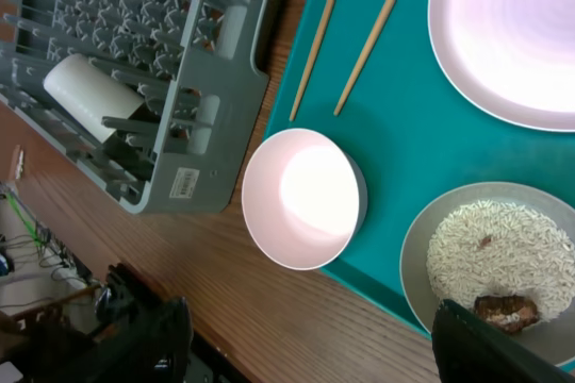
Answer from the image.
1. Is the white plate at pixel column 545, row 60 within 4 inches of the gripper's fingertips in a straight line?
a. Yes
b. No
b. No
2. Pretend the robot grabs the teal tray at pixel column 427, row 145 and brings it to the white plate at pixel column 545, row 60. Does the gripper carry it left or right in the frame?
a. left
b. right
b. right
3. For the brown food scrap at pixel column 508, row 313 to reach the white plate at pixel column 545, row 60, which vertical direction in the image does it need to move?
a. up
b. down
a. up
